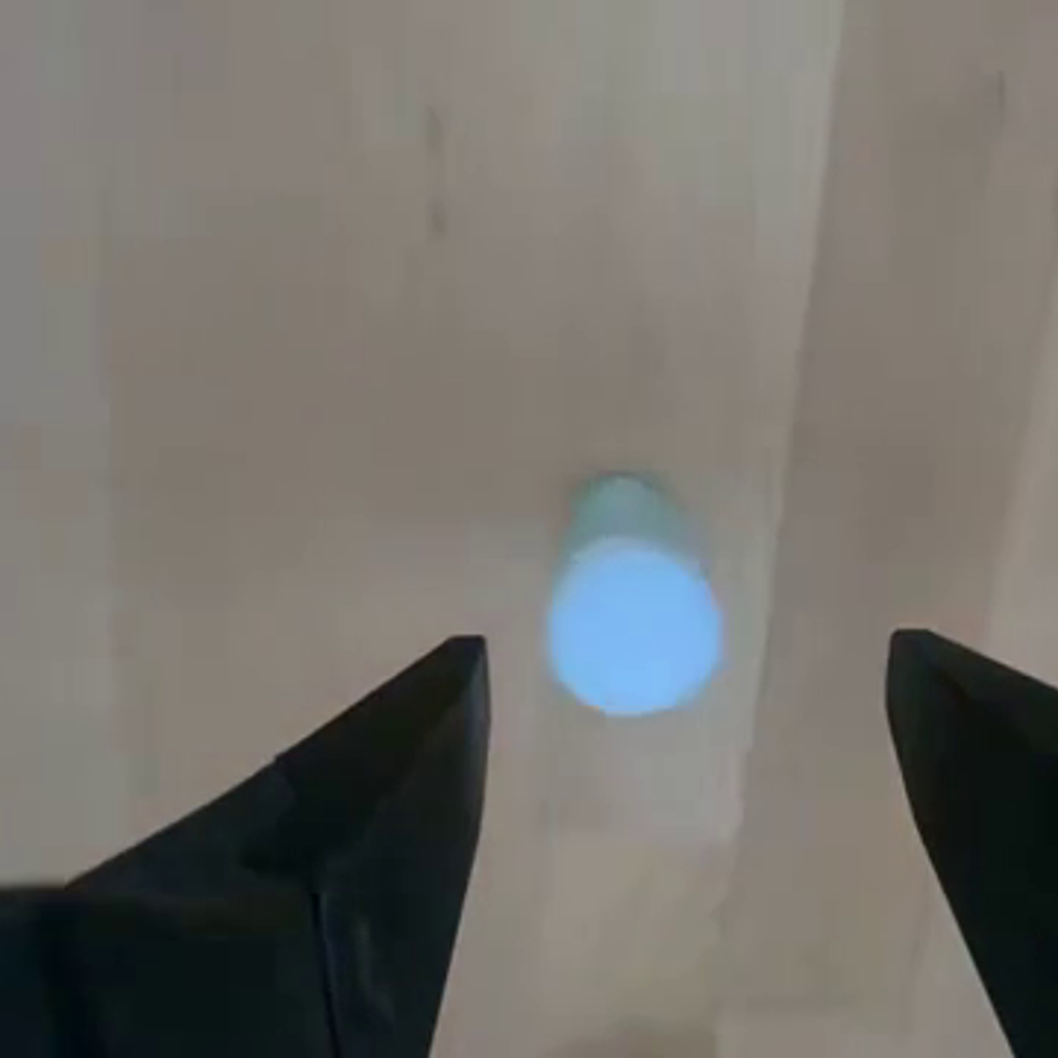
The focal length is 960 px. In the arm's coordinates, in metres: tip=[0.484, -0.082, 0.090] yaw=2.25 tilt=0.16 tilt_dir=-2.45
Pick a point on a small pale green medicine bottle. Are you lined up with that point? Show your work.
Small pale green medicine bottle: pixel (630, 624)
Going straight down, the gripper lands at: (672, 608)
Offset right in the picture ≈ -0.006 m
Offset up in the picture ≈ -0.003 m
Picture right, in the arm's axes = (cos(yaw), sin(yaw)) = (cos(2.25), sin(2.25)) = (-0.628, 0.778)
Picture up, in the arm's axes = (-sin(yaw), cos(yaw)) = (-0.778, -0.628)
Move = offset right × picture right + offset up × picture up = -0.006 × (-0.628, 0.778) + (-0.003) × (-0.778, -0.628) = (0.006, -0.003) m
New position = tip + move = (0.484, -0.082) + (0.006, -0.003) = (0.490, -0.085) m
Distance to move = √(0.006² + (-0.003)²) = 0.007 m
Lined up (within 0.02 m)? 0.007 < 0.02, so yes
